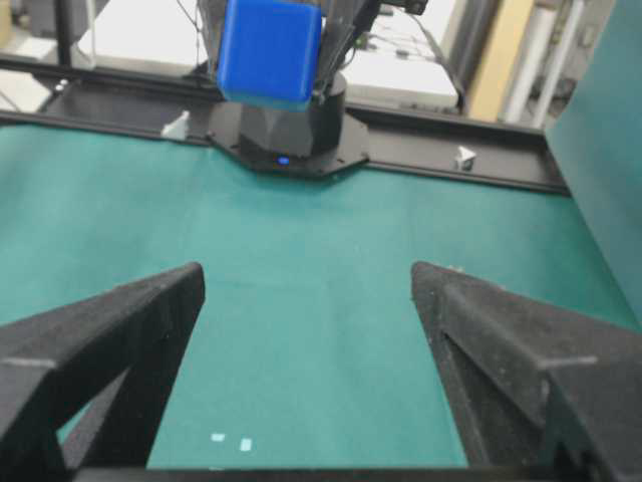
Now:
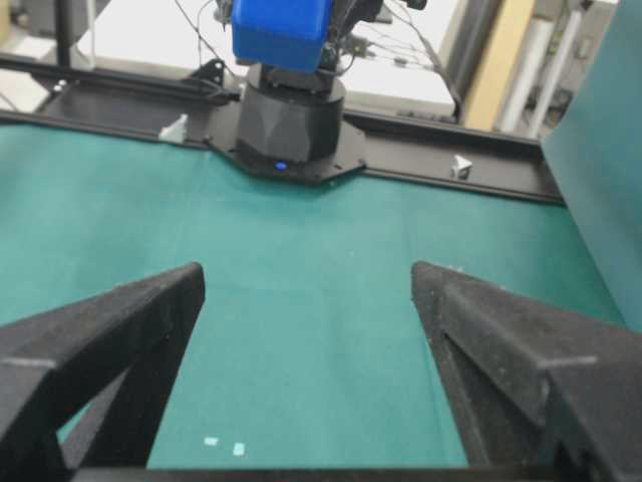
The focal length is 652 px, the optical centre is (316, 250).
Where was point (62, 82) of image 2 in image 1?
[64, 82]
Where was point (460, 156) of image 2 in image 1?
[464, 147]
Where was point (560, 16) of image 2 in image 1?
[562, 5]
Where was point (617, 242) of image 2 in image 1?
[623, 231]
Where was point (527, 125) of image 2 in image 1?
[531, 114]
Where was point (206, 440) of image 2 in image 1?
[213, 436]
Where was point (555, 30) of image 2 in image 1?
[558, 19]
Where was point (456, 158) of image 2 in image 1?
[460, 149]
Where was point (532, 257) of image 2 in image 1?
[537, 248]
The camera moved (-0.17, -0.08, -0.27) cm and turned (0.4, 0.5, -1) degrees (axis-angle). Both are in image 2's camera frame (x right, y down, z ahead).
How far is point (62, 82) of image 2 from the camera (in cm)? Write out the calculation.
In image 1: (64, 82)
Lens distortion: small
Without the rotation = (64, 82) rotated by (-0.4, -0.5, 1) degrees = (61, 82)
Parallax in x = 61 - 62 = -1 px, too small to triangulate
Depth ≈ 84.0 cm
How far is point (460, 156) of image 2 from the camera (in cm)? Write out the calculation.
In image 1: (464, 147)
Lens distortion: small
Without the rotation = (464, 147) rotated by (-0.4, -0.5, 1) degrees = (460, 154)
Parallax in y = 154 - 156 = -2 px, too small to triangulate
Depth ≈ 87.2 cm
